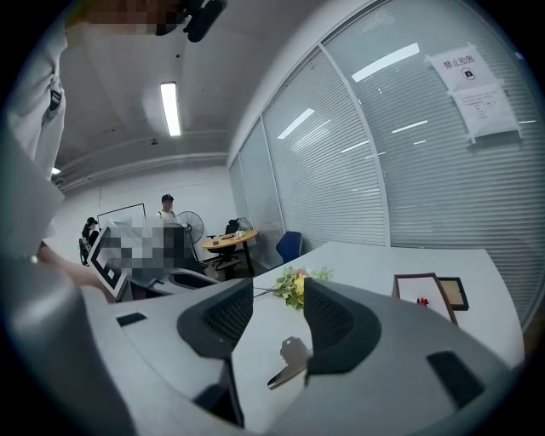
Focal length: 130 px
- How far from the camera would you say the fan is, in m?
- From where the picture was taken, the fan is about 2.76 m away.
